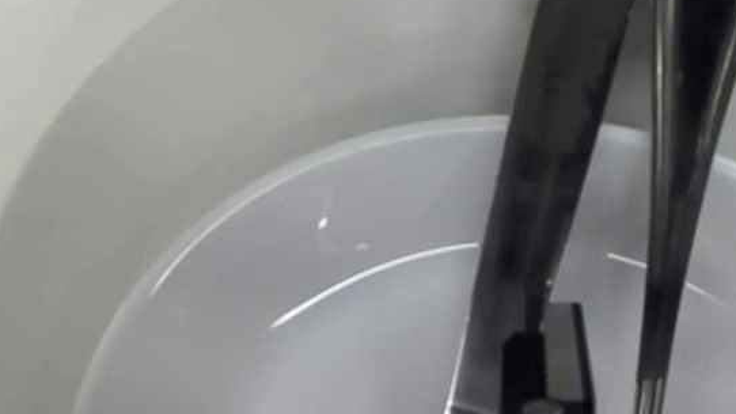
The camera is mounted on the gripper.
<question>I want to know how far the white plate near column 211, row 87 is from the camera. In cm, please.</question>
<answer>It's about 19.8 centimeters away.</answer>
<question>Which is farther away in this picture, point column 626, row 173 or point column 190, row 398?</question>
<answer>Point column 190, row 398 sits farther back.</answer>
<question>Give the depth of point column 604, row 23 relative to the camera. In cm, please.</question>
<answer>I'd say 15.8 centimeters.</answer>
